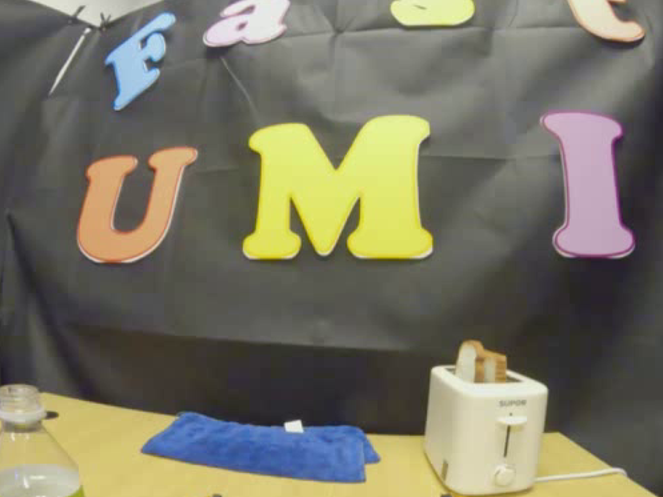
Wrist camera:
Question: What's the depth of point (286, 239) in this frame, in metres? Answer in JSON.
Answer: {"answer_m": 0.857}

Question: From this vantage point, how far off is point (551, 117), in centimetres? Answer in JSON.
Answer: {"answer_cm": 73.9}

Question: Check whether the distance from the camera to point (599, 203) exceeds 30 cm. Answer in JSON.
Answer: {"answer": true}

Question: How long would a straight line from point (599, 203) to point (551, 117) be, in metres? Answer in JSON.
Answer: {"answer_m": 0.209}

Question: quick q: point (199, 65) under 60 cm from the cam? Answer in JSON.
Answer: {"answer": false}

